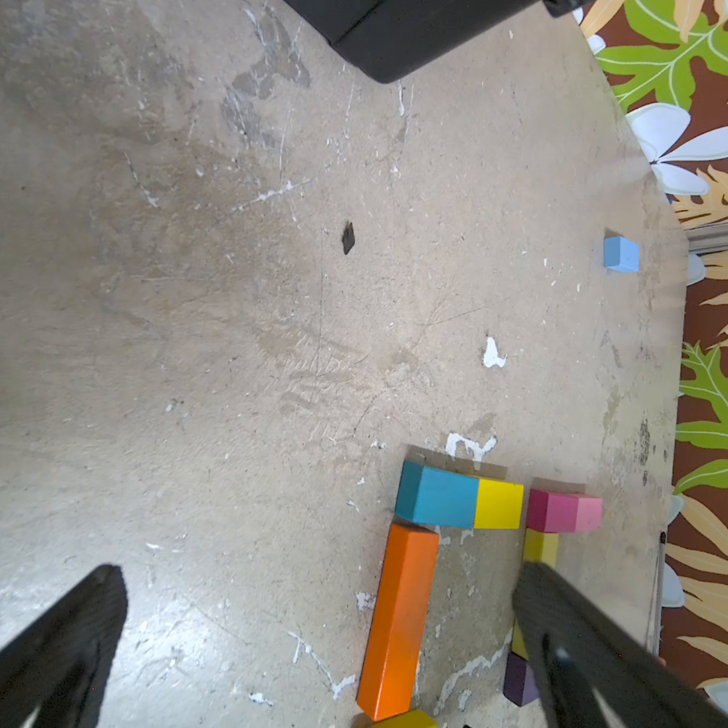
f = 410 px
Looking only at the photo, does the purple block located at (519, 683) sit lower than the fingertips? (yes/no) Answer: yes
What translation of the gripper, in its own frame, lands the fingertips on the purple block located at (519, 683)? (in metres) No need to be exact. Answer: right by 0.15m; down by 0.26m; forward by 0.11m
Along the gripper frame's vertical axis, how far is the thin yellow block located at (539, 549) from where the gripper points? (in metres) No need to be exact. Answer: down by 0.18m
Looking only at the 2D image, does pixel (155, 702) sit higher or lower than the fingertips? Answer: lower
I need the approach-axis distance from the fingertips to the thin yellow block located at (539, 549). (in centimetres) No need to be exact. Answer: 16cm
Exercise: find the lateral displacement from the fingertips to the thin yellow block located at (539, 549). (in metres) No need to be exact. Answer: right by 0.17m
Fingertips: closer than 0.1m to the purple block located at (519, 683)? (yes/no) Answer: no
